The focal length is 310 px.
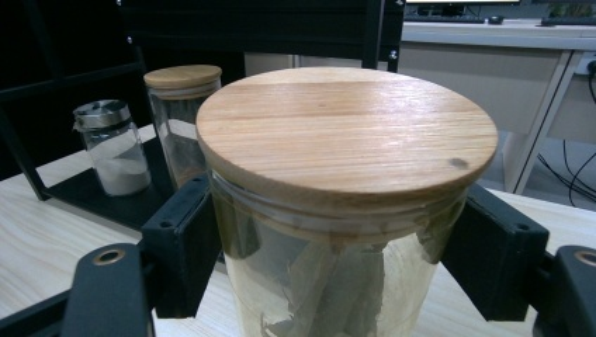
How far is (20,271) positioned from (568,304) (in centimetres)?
39.4

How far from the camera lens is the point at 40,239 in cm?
32.5

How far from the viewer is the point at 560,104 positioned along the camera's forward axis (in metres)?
1.209

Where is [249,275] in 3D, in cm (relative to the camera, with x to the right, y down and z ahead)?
(-1.1, 2.5, 7.1)

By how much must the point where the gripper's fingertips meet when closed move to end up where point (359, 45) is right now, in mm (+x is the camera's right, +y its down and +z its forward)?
(57, -139, 215)

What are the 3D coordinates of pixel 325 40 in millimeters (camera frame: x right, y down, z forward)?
(31, -144, 340)

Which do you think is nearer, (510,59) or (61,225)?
(61,225)

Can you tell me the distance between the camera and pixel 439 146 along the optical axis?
0.061 metres

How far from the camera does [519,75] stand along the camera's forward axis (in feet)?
4.056

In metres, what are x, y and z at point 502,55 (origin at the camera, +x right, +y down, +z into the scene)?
(0.835, -0.462, 1.235)

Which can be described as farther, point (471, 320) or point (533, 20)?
point (533, 20)

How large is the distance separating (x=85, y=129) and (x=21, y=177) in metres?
0.203

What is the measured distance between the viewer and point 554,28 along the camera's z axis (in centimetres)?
113.4

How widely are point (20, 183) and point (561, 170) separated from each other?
6.971ft

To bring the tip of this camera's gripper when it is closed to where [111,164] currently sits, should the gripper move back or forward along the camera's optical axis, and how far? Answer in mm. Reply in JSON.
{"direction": "forward", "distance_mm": 244}

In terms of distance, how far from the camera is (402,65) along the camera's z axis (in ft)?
4.716

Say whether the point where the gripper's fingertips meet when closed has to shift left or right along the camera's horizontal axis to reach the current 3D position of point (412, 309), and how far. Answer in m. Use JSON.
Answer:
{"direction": "right", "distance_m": 0.020}

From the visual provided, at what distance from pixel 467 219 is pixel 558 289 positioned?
2.4 cm

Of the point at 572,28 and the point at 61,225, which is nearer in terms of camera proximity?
the point at 61,225

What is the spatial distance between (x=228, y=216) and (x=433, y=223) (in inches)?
1.64

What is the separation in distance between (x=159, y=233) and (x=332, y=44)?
0.320 meters

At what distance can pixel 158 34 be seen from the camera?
0.431m

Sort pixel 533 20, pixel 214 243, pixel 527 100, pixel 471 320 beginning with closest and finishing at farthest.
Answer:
1. pixel 214 243
2. pixel 471 320
3. pixel 527 100
4. pixel 533 20

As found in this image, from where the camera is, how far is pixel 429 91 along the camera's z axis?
8.5 centimetres

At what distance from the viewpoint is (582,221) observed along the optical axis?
1.141ft

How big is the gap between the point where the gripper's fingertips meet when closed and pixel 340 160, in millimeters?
57

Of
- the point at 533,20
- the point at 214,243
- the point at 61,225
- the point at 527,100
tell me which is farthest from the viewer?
the point at 533,20
